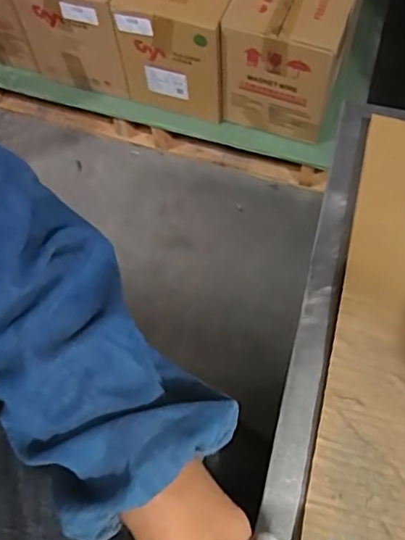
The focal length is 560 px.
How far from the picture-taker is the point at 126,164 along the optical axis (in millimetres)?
1330

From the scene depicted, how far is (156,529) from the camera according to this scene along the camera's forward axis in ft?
0.914

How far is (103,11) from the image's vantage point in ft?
3.483

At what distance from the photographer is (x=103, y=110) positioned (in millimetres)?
1304

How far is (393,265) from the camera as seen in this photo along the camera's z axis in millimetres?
456

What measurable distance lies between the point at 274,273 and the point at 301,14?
0.518 meters

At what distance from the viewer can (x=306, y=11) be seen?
1.022m

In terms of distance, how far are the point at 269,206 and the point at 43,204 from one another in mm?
943

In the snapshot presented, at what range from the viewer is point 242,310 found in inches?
45.87

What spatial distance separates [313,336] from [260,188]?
869mm

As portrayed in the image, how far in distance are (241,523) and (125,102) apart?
1.128 metres

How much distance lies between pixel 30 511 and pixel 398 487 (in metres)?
0.248

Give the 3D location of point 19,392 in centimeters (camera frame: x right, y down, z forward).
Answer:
(-9.1, 6.1, 29.8)

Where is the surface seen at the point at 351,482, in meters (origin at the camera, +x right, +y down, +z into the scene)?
(0.106, 0.147, 0.394)

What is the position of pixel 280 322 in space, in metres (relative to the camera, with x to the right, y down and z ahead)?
(0.164, 0.102, 1.136)

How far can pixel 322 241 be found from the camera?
481mm

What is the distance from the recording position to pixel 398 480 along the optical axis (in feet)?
1.278
